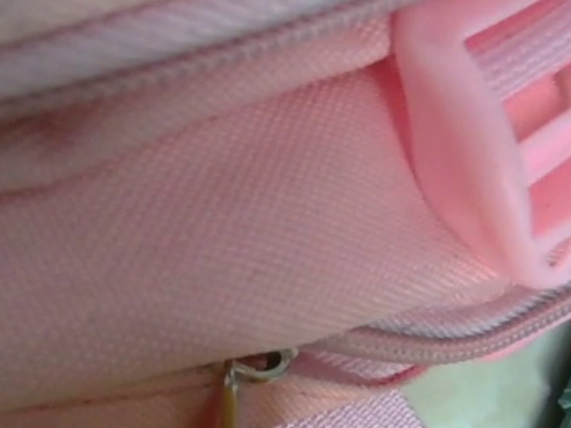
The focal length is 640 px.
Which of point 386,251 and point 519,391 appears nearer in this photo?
point 386,251

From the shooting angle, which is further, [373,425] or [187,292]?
[373,425]

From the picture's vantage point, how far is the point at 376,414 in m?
0.116

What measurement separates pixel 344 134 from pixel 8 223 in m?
0.035

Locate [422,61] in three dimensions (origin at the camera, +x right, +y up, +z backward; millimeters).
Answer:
(13, 15, -65)

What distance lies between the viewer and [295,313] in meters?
0.067

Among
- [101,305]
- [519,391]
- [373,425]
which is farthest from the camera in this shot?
[519,391]

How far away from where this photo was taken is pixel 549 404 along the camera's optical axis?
0.483ft

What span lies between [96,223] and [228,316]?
1.6 centimetres

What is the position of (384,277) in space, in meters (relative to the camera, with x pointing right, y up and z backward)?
(0.011, -0.007, -0.071)

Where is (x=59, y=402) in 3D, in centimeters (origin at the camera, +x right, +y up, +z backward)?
(-2.5, -2.1, -6.7)

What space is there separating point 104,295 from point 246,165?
0.019 m

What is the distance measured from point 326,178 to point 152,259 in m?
0.020

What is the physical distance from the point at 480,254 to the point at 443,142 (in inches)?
0.58

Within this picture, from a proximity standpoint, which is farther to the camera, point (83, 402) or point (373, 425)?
point (373, 425)

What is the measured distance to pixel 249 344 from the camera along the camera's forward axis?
6.6 centimetres

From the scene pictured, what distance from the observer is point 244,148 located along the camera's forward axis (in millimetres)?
65

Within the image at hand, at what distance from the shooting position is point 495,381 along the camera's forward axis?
136mm

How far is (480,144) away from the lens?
0.066 metres

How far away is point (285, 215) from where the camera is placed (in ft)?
0.214

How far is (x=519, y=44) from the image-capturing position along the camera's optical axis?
69 mm

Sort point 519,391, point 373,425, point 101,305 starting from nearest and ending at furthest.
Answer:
point 101,305, point 373,425, point 519,391
